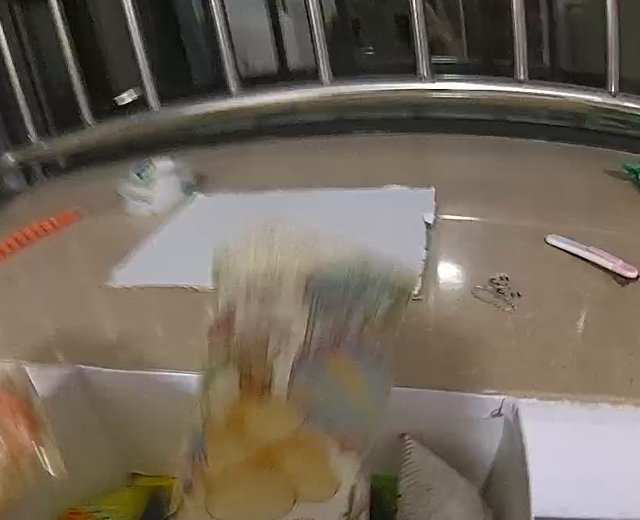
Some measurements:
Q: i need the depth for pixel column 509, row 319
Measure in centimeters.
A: 29.7 centimeters
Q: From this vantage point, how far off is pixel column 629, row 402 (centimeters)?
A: 22.6 centimeters
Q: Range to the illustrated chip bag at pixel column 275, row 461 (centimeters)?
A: 8.3 centimeters
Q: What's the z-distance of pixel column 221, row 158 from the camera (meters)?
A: 0.710 meters
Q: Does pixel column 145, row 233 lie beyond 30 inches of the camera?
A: no
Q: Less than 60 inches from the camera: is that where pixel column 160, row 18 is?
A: yes
